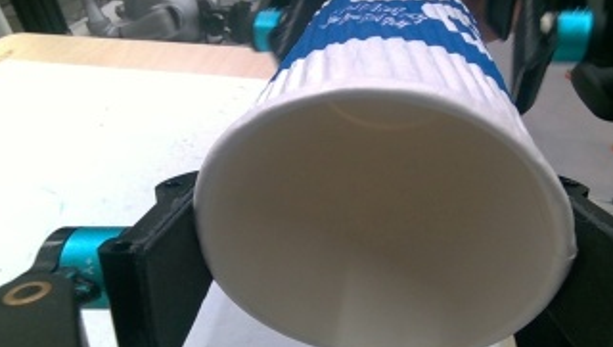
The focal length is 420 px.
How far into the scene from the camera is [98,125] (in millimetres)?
401

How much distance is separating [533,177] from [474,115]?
1.7 centimetres

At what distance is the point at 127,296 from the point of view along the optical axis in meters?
0.071

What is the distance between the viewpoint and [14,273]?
0.274 meters

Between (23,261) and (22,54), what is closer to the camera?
(23,261)

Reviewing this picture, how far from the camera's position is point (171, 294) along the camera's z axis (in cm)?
7.9

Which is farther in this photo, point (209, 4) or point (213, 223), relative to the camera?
point (209, 4)

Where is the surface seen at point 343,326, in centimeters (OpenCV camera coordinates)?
(0.8, 3.4, 9.1)

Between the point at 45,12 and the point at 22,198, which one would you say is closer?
the point at 22,198

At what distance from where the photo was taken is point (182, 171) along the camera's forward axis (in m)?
0.349

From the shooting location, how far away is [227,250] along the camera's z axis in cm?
8.8

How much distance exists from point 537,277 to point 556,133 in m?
1.776

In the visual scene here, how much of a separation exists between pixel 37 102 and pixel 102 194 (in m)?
0.178

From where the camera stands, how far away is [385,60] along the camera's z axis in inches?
2.75

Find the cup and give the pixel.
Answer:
(382, 229)

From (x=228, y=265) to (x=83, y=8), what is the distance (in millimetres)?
2511

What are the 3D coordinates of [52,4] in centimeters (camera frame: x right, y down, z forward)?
(-69.4, -46.2, 119.0)

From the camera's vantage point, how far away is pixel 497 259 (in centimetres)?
8.0
